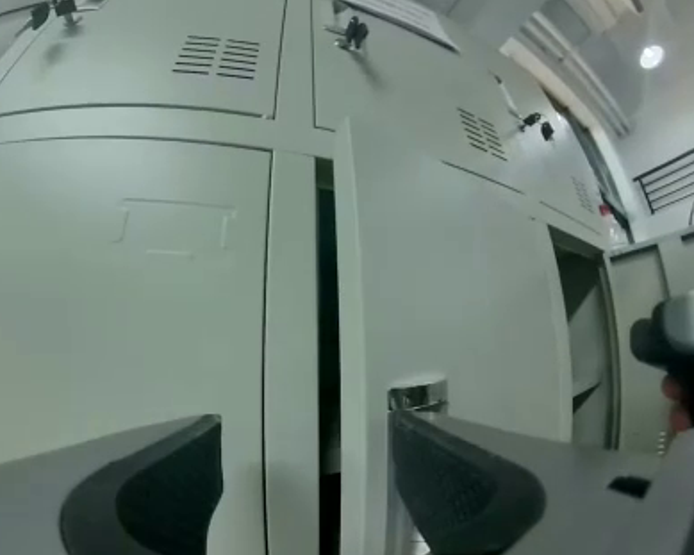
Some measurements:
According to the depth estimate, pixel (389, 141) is 21.7 centimetres from the camera.
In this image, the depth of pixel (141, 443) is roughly 5.0 centimetres.
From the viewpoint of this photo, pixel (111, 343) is 10.3 centimetres away.
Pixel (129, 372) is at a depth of 10.3 centimetres.
